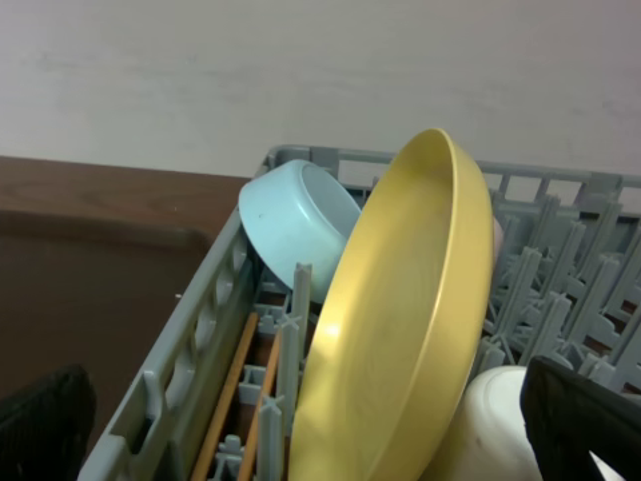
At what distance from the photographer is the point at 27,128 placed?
606 millimetres

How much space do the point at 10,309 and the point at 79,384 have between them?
336 mm

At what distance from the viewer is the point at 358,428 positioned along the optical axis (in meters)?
0.232

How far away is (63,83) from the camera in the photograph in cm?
57.1

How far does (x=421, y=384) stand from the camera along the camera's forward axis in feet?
0.404

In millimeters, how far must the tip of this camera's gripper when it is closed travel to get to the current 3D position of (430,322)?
48

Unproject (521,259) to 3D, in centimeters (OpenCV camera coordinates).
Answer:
(14.4, 1.4, 31.7)

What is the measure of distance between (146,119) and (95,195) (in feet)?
0.421

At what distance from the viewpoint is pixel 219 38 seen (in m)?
0.530

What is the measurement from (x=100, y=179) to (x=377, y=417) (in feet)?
1.707

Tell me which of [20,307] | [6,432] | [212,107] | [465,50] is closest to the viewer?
[6,432]

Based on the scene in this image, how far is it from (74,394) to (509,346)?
33.3 centimetres

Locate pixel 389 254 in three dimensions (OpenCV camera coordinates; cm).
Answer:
(4.1, 0.8, 26.6)

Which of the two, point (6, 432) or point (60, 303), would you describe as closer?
point (6, 432)

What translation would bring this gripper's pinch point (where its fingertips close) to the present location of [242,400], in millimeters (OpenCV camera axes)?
(-47, 71, 191)

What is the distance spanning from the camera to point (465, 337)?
0.417 ft

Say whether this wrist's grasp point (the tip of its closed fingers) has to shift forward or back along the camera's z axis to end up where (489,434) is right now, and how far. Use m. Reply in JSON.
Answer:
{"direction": "forward", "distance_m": 0.070}

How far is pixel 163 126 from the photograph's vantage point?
58.9cm

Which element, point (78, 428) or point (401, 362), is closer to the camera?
point (78, 428)

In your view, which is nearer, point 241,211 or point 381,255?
point 381,255

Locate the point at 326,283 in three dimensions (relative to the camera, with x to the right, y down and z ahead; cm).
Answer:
(0.4, 3.0, 30.3)

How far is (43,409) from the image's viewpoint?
0.075 meters

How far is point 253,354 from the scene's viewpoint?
324 millimetres

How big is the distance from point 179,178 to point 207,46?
0.591 feet

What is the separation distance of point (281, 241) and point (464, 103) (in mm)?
369

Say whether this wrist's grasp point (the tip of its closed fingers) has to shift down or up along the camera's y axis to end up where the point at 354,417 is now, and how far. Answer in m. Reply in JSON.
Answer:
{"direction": "down", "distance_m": 0.063}

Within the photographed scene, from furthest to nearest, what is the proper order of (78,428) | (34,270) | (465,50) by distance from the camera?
(465,50) → (34,270) → (78,428)
